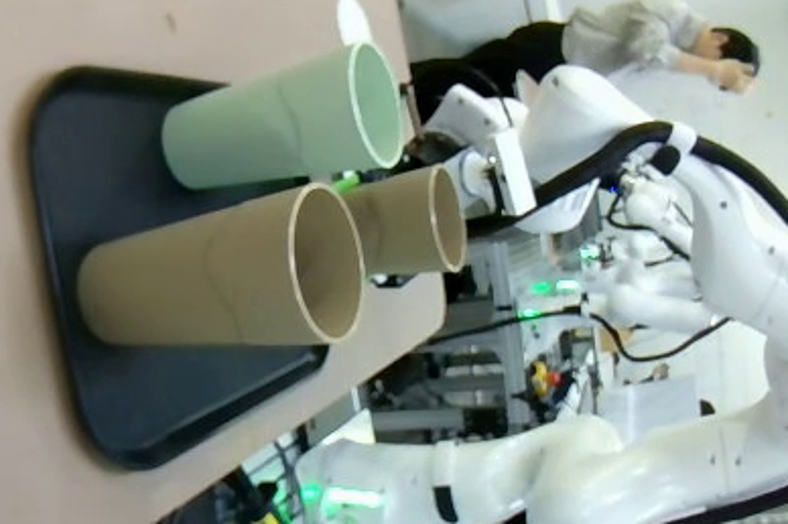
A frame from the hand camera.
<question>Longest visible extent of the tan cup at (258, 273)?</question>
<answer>170 mm</answer>
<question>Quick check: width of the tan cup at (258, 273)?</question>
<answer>71 mm</answer>
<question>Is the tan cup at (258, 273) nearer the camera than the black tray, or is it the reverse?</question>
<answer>The tan cup</answer>
